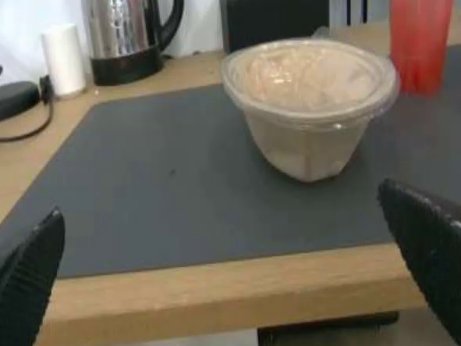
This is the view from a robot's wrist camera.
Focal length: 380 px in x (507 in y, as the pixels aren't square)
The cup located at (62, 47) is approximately 7 cm in width.
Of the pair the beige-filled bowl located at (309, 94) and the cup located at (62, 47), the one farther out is the cup.
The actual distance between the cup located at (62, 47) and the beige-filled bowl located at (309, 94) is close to 49 cm.
